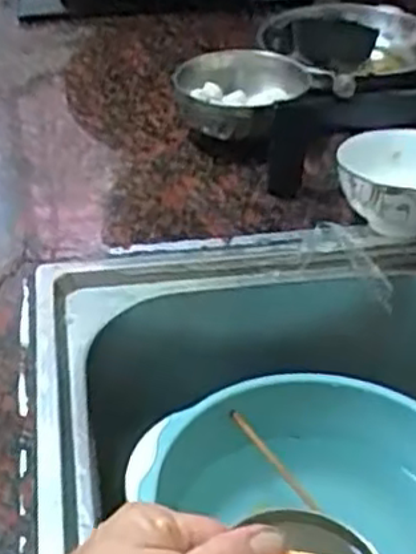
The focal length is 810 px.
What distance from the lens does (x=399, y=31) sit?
44.56 inches

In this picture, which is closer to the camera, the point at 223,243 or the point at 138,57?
the point at 223,243

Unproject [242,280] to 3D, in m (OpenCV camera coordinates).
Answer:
(0.030, 0.004, 0.728)

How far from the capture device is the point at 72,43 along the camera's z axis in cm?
115.6

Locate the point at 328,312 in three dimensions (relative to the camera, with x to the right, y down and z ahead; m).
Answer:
(0.112, 0.034, 0.768)

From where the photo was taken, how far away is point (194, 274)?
2.367 ft

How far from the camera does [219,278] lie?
0.723 metres

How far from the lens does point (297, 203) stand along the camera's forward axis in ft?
2.682

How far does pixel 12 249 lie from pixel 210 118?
263 millimetres

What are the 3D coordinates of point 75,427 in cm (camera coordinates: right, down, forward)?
(-9.6, 10.8, 57.8)

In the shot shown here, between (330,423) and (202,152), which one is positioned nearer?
(330,423)

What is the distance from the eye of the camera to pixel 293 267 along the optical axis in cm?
73.3

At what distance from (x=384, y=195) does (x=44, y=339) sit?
309 millimetres

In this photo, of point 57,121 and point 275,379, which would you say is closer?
point 275,379

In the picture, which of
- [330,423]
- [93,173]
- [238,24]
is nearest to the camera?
[330,423]

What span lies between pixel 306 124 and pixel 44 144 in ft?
1.025

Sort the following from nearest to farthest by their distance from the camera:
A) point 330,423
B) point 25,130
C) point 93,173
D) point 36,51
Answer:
point 330,423
point 93,173
point 25,130
point 36,51

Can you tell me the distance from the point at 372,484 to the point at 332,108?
0.348 m

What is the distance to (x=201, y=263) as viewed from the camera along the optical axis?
2.403 feet

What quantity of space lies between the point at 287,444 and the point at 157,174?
12.44 inches

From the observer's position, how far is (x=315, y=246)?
2.456ft

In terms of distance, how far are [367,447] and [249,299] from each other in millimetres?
168

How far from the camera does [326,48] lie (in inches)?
46.87
